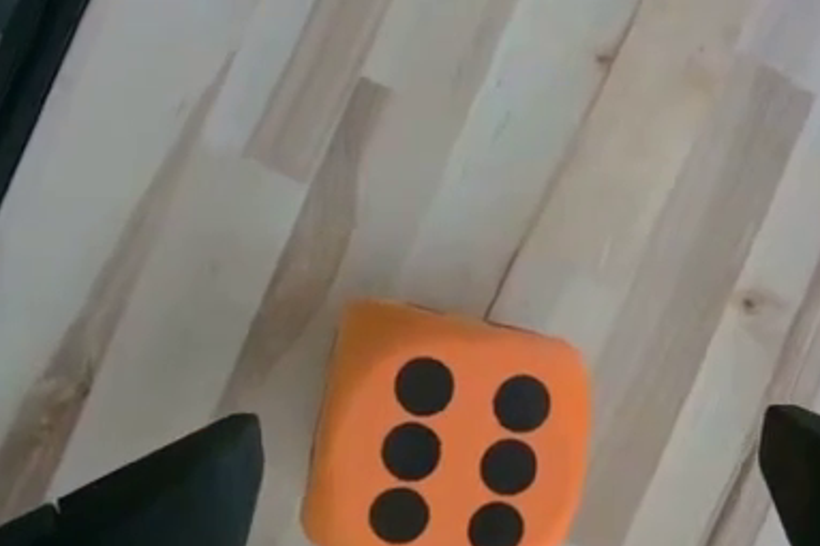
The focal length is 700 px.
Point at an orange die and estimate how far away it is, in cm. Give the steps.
Pixel: (454, 418)
Opposite edges: (319, 425), (584, 478)
Size in pixels = sqrt((584 - 319)^2 + (478 - 425)^2) = 270 px
True size: about 8.1 cm
Distance = focal length * true size / size in pixels = 700 * 8.1 / 270 = 21.0 cm
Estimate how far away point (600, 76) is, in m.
0.283
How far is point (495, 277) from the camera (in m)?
0.283
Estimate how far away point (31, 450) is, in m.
0.258
